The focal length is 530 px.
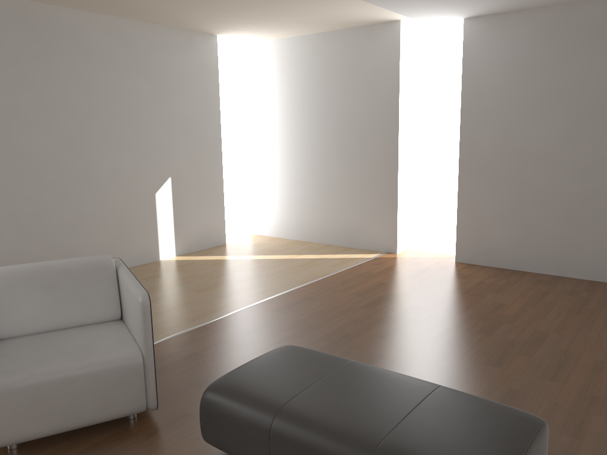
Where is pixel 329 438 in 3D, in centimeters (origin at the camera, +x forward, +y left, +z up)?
(189, -9, -76)

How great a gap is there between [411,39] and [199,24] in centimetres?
235

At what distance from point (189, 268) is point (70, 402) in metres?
3.27

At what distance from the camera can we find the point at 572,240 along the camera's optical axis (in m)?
4.98

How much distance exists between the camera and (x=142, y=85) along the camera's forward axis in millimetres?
5612

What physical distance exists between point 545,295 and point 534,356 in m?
1.37

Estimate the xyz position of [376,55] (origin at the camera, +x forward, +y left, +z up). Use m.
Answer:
(5.91, -0.82, 1.93)

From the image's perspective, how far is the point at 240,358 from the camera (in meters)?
3.34

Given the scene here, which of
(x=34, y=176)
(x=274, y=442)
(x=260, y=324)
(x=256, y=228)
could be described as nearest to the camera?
(x=274, y=442)

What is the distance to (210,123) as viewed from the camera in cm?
643

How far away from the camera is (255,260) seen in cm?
590

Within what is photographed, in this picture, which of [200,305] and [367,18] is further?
[367,18]

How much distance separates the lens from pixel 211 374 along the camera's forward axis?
10.2 feet

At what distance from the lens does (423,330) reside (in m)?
3.75

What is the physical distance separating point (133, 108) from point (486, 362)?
14.0ft

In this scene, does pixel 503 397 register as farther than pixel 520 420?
Yes

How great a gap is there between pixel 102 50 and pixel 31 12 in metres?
0.72

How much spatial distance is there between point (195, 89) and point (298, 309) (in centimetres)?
325

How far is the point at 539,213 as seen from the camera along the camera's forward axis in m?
5.11

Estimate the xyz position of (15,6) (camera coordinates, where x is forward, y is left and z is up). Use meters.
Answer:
(4.54, 2.48, 1.91)

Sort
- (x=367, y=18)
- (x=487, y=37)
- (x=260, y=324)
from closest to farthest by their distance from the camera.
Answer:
1. (x=260, y=324)
2. (x=487, y=37)
3. (x=367, y=18)

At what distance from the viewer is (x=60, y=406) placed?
7.79 ft

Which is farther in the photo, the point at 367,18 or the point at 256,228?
the point at 256,228
